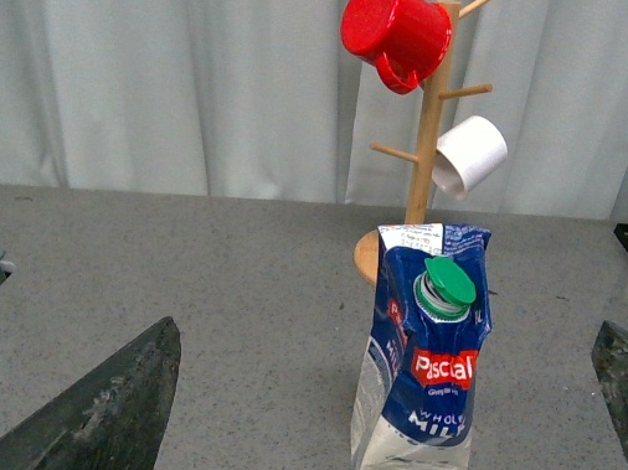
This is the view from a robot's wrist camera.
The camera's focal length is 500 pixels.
<question>From the wrist camera view, is the red mug near 395,29 on the gripper's left side? Reply YES or NO.</question>
<answer>NO.</answer>
<question>How far in front of the end effector tip, along its axis, is the red mug near 395,29? Reply in plain English.</question>
<answer>34.5 cm or so.</answer>
